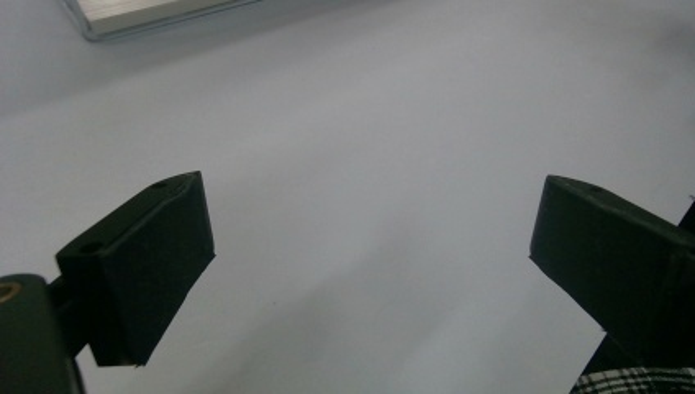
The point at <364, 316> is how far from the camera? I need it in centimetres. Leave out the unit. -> 14.6
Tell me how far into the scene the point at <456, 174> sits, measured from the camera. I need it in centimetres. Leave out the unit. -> 19.9
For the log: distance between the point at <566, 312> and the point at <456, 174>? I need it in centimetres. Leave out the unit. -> 8.5
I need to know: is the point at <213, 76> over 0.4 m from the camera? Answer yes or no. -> no
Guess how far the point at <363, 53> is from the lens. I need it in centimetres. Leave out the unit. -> 25.6
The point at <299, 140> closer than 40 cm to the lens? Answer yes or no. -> yes
